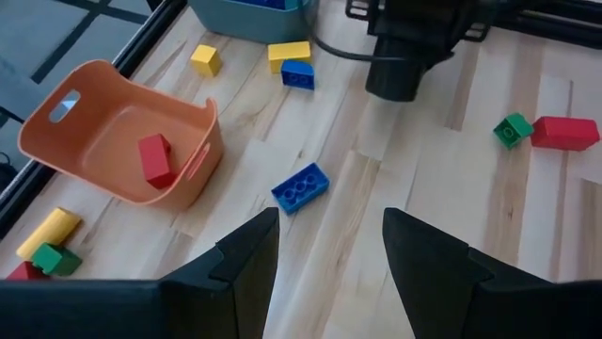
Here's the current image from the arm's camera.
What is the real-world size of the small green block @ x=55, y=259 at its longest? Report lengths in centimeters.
Approximately 4.3 cm.
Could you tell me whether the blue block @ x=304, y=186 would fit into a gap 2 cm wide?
No.
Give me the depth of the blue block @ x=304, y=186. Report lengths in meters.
Approximately 0.368 m.
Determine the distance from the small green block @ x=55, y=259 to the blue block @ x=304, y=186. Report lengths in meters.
Approximately 0.287 m.
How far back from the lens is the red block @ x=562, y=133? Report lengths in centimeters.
Approximately 37.0 cm.
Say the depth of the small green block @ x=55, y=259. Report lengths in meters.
Approximately 0.330 m.
